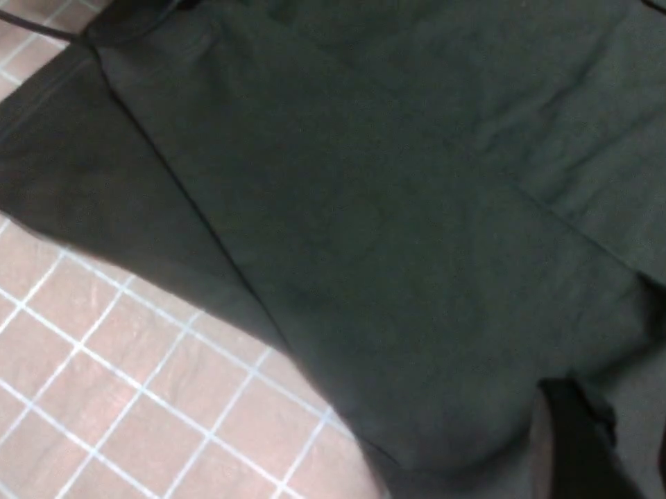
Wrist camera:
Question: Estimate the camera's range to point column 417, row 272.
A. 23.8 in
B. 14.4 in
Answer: B.

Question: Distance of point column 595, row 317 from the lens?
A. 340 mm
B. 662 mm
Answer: A.

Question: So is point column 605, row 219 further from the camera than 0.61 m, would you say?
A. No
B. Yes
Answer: A.

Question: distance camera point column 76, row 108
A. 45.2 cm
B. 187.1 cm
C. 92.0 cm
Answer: A.

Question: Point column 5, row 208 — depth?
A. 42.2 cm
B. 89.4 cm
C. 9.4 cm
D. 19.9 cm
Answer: A.

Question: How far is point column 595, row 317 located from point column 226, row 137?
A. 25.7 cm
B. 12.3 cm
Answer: A.

